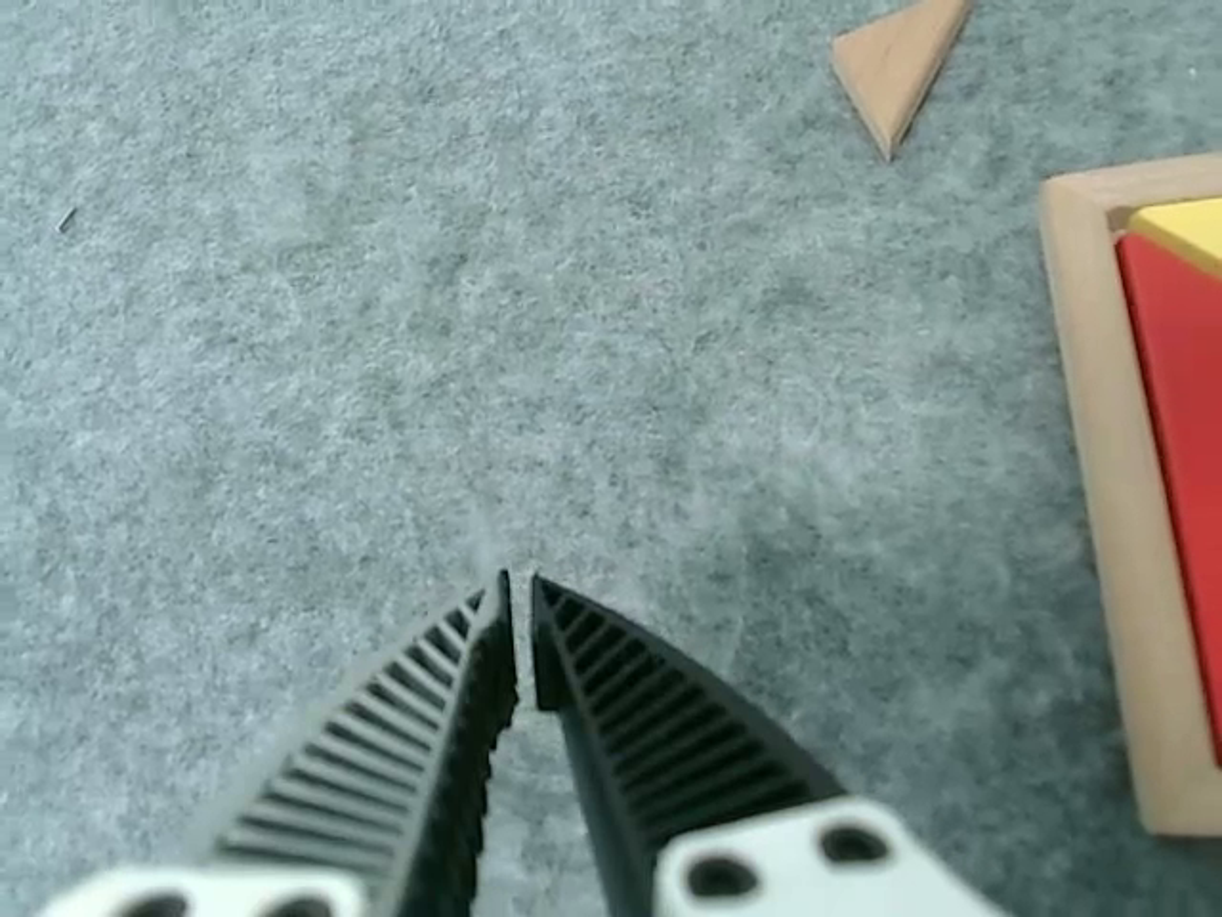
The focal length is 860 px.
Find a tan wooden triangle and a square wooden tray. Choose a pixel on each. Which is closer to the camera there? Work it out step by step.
Tan wooden triangle: pixel (904, 58), depth ≈ 19.8 cm
Square wooden tray: pixel (1098, 476), depth ≈ 16.0 cm
Comparison: 16.0 < 19.8
Closer to the camera: square wooden tray
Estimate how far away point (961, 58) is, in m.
0.20
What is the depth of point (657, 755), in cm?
9.0
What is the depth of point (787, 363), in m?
0.19
